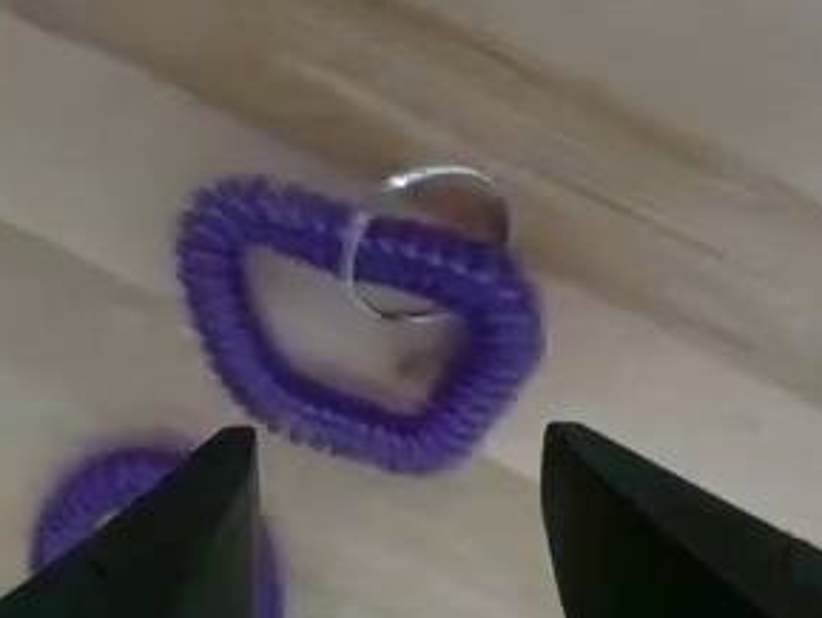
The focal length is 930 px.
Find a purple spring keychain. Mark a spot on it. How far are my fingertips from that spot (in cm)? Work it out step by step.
Where the fingertips would meet: at (422, 481), depth: about 10.9 cm
Purple spring keychain: at (422, 260), depth: about 12.3 cm
Forward = object depth - fingertip depth = 12.3 - 10.9 = 1.4 cm
Right of the fingertips: about 0.1 cm
Down from the fingertips: about -2.7 cm
Straight-line distance = sqrt(forward^2 + right^2 + down^2) = sqrt(1.4^2 + 0.1^2 + (-2.7)^2) = 3.0 cm
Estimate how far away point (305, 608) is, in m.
0.171
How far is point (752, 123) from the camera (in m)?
0.112
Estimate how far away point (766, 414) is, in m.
0.133
